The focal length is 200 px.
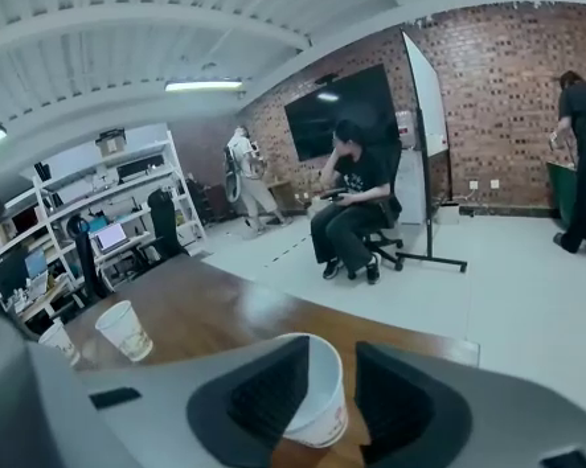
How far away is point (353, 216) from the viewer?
1284 millimetres

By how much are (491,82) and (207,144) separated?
6.24 meters

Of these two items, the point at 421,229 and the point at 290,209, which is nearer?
the point at 421,229

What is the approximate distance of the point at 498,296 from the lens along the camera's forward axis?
2.598ft

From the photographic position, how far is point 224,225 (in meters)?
5.03

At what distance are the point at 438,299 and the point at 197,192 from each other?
5.89 metres

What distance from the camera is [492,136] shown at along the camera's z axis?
52.85 inches

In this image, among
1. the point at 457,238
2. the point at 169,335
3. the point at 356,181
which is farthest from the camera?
the point at 457,238

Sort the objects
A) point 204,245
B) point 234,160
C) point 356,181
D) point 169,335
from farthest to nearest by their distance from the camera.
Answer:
point 204,245 > point 234,160 > point 356,181 > point 169,335

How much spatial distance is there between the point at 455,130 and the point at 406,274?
1.77 m

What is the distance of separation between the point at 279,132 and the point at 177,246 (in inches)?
103.98

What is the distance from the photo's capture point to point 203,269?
2.007ft

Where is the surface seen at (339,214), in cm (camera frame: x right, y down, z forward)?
(31.0, -13.2, 132.0)

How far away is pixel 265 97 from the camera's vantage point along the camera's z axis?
337.6 centimetres

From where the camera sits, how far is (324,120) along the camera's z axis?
1.92 metres

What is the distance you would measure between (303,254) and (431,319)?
4.922ft

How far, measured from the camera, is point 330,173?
1.45m

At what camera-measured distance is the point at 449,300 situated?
0.95 meters

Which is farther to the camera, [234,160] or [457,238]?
[234,160]

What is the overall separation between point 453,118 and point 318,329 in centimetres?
258.2

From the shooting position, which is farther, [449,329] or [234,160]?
[234,160]

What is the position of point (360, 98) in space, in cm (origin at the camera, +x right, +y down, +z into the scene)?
(57.3, -127.0, 157.4)

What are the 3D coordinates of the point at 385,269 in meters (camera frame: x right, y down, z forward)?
(0.746, 0.289, 1.489)
